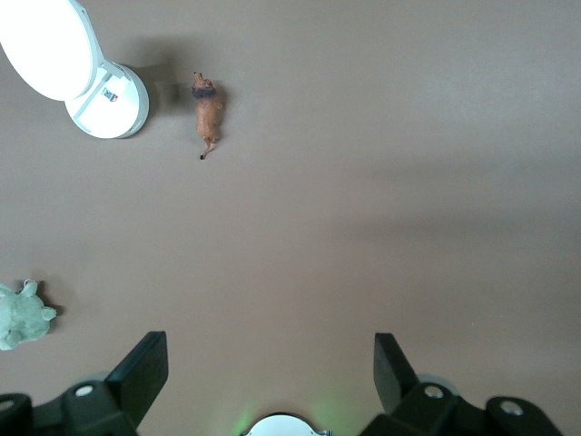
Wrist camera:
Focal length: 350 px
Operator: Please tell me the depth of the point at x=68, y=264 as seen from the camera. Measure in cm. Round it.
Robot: about 64 cm
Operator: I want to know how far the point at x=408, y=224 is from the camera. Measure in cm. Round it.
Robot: about 61 cm
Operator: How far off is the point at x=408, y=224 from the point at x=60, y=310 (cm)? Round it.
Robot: about 67 cm
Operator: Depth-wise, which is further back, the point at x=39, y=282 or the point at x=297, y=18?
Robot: the point at x=39, y=282
